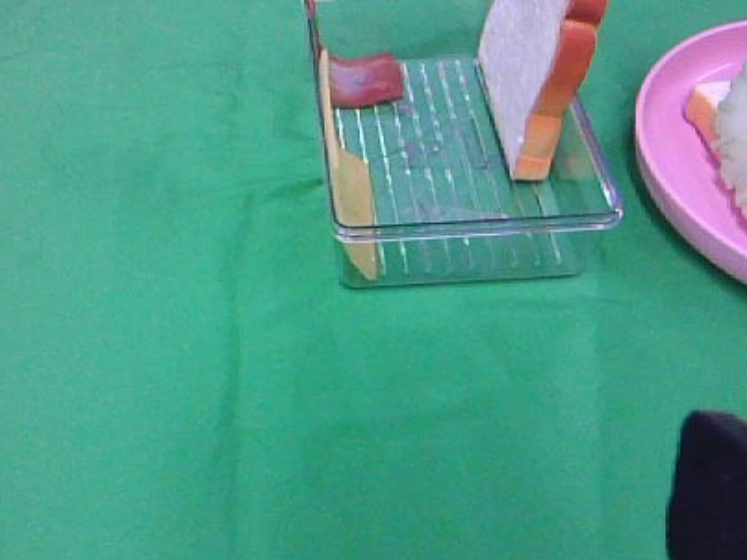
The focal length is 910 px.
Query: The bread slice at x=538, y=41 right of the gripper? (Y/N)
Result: Y
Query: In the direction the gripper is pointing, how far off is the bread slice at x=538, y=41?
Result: about 346 millimetres
